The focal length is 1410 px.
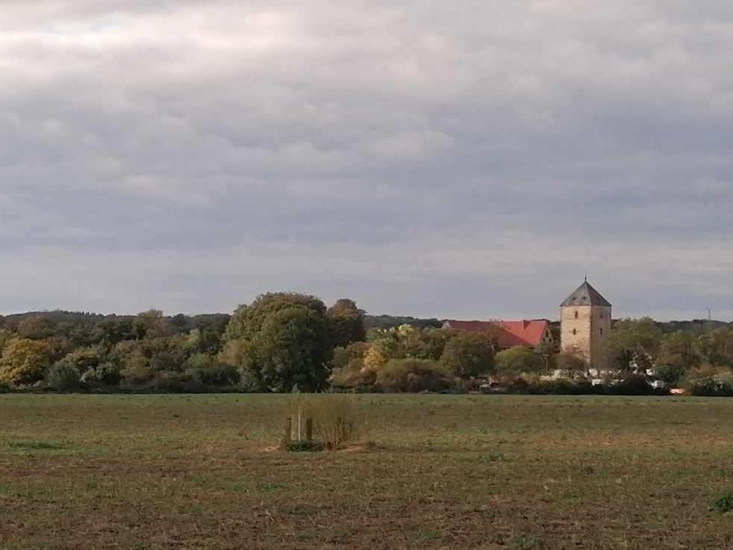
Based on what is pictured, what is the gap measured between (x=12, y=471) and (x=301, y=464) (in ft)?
16.4

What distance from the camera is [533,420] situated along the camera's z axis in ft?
150

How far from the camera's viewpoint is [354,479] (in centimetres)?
2111

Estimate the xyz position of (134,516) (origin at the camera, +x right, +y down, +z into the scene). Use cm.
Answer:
(-270, 282, 1627)

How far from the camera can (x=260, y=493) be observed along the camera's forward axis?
1902 centimetres

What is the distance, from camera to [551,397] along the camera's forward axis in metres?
78.4

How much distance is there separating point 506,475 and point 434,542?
25.4ft

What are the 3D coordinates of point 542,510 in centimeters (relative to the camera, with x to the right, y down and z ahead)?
(211, 283, 1703)

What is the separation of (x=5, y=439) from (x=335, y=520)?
18.6 meters

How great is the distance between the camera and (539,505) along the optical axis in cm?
1750

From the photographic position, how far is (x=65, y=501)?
700 inches

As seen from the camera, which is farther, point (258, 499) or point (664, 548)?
point (258, 499)

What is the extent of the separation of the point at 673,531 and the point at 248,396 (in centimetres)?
6462

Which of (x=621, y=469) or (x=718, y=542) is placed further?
(x=621, y=469)

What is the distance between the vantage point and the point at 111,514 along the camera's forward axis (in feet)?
54.2

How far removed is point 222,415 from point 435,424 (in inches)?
408

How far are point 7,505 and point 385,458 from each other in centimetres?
1008

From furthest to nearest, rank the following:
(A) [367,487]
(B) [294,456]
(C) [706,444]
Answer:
(C) [706,444], (B) [294,456], (A) [367,487]

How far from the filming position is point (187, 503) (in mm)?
17838

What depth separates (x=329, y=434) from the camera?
28.7 m

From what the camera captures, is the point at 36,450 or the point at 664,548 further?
the point at 36,450

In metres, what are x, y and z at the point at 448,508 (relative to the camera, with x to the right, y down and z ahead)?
(1.00, 2.87, 17.31)

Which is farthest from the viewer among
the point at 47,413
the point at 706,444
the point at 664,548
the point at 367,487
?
the point at 47,413
